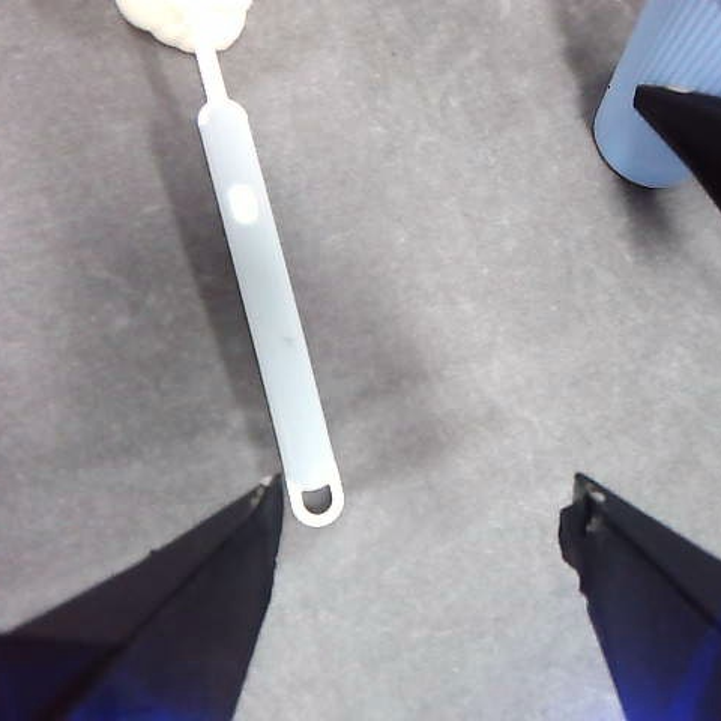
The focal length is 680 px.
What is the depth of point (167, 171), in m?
0.277
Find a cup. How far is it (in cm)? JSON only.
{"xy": [687, 77], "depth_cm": 26.7}
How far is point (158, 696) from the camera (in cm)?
8.4
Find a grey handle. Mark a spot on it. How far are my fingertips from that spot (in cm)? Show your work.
Where the fingertips would meet: pixel (427, 499), depth: about 13.3 cm
Grey handle: pixel (268, 323), depth: about 25.2 cm
Ahead = object depth - fingertip depth = 25.2 - 13.3 = 11.9 cm
Right of the fingertips: about -5.9 cm
Down from the fingertips: about -4.1 cm
Straight-line distance = sqrt(ahead^2 + right^2 + down^2) = sqrt(11.9^2 + (-5.9)^2 + (-4.1)^2) = 13.9 cm
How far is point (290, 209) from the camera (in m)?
0.287
